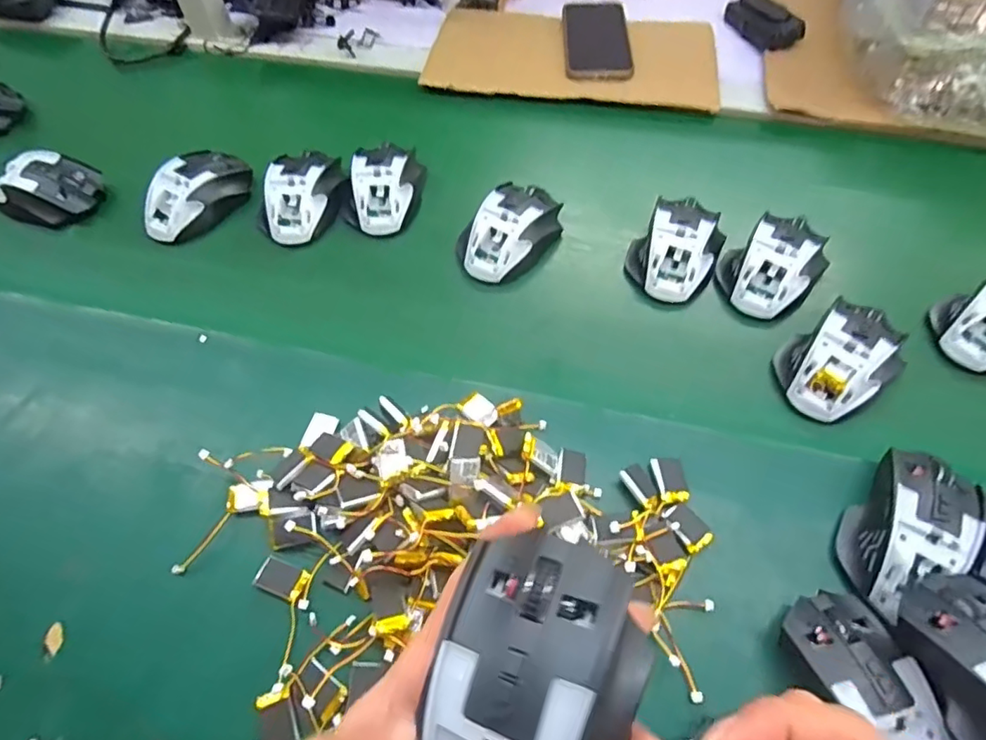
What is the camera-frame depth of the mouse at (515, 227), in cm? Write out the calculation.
Opposite edges: (546, 191), (469, 276)
Real size parallel to the image plane ≈ 10.6 cm
Apparent size = √((546 − 469)² + (276 − 191)²) = 115 px
Focal length ≈ 570 px
Distance from the camera = focal length × real size / apparent size = 570 × 10.6 / 115 = 52.5 cm
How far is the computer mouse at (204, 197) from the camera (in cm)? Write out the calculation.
Opposite edges: (145, 196), (250, 196)
Real size parallel to the image plane ≈ 10.3 cm
Apparent size = 250 − 145 = 105 px
Distance from the camera = focal length × real size / apparent size = 570 × 10.3 / 105 = 55.9 cm
